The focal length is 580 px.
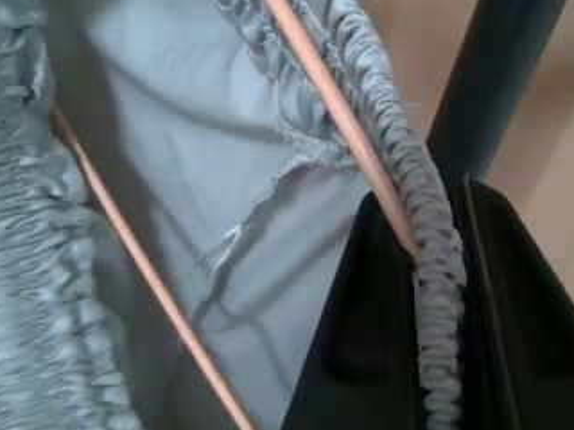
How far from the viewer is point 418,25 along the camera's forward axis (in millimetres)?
397

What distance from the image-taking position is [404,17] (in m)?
0.395

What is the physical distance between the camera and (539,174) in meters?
0.490

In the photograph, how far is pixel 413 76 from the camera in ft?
1.395

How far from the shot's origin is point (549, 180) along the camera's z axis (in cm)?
49.2

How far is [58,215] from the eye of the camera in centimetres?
22.5

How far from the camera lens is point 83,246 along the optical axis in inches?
8.75

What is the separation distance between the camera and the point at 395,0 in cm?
38.8
